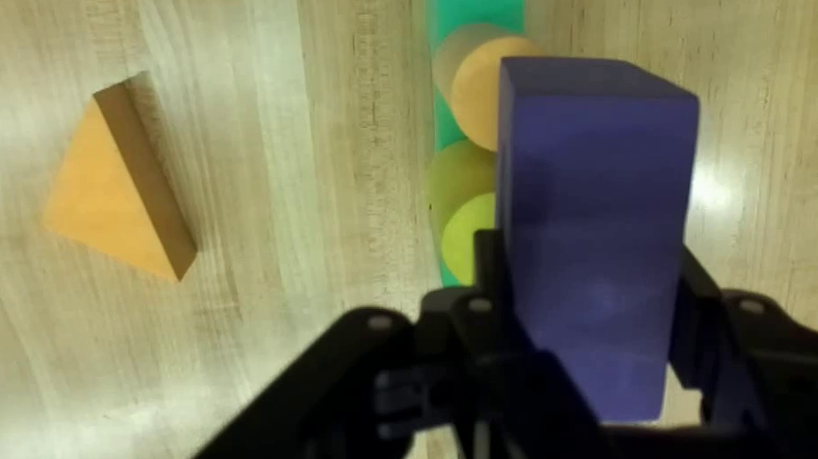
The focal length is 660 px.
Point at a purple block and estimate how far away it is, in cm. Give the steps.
Pixel: (602, 177)
Edges: (504, 238), (682, 243)
Size in pixels = √((682 - 504)² + (243 - 238)²) = 178 px
Physical size ≈ 3.9 cm
Depth = focal length · physical size / size in pixels = 660 · 3.9 / 178 = 14.5 cm
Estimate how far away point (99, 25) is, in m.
0.34
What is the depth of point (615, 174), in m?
0.14
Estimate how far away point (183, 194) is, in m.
0.37
